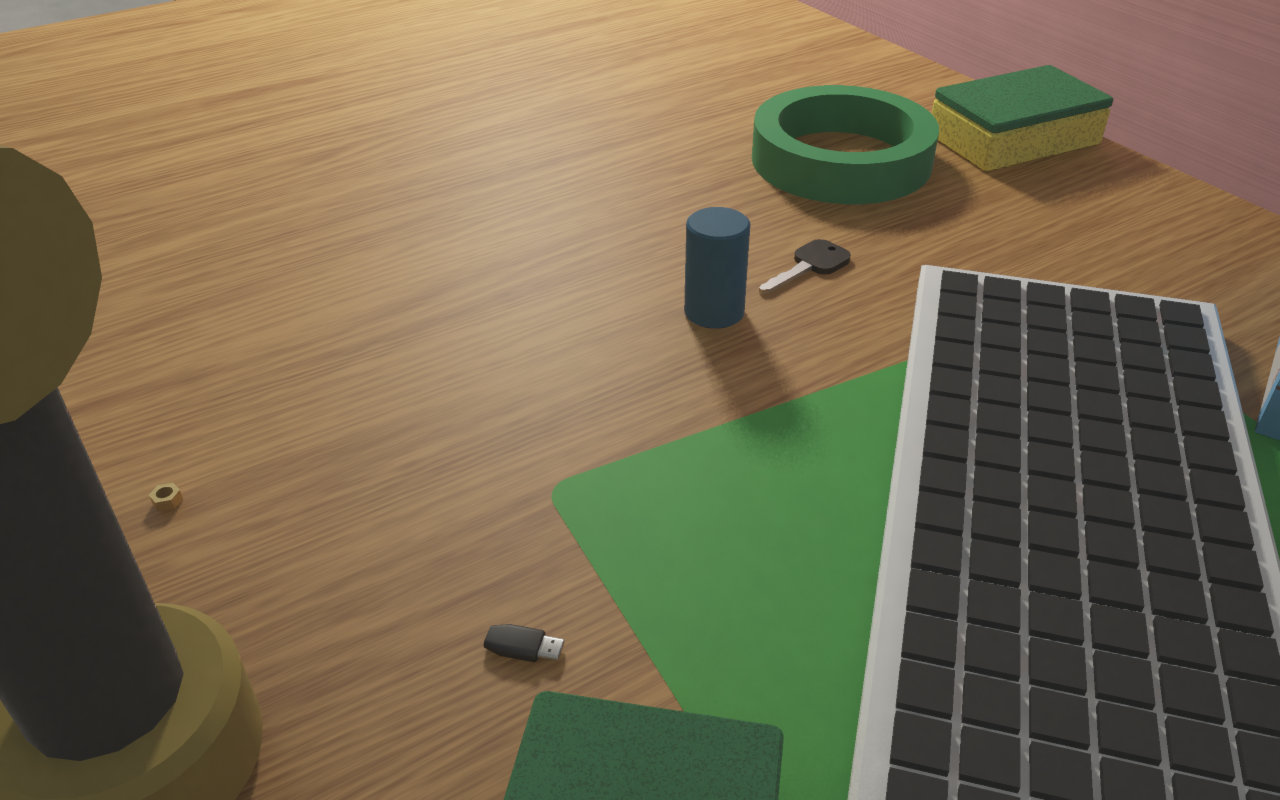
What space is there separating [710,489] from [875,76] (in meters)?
0.416

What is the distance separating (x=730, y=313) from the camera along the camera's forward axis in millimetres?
484

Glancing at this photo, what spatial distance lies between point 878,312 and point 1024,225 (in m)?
0.120

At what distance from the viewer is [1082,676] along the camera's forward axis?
320mm

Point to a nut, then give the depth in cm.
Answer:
(166, 497), 39.8 cm

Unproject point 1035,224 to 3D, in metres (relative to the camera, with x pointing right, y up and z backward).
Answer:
(0.208, 0.092, -0.560)

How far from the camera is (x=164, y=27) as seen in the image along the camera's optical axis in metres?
0.791

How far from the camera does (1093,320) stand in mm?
463

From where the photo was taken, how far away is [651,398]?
45.0cm

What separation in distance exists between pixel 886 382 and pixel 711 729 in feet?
0.698

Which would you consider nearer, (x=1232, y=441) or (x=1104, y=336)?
(x=1232, y=441)

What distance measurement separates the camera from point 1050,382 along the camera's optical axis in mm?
431

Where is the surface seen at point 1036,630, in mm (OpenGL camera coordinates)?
(124, -72, -333)

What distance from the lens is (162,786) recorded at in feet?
0.912

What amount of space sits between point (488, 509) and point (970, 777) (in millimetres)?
192

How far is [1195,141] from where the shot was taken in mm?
793

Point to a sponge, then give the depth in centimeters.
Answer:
[1020,116], 59.3 centimeters

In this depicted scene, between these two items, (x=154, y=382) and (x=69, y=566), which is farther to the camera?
(x=154, y=382)
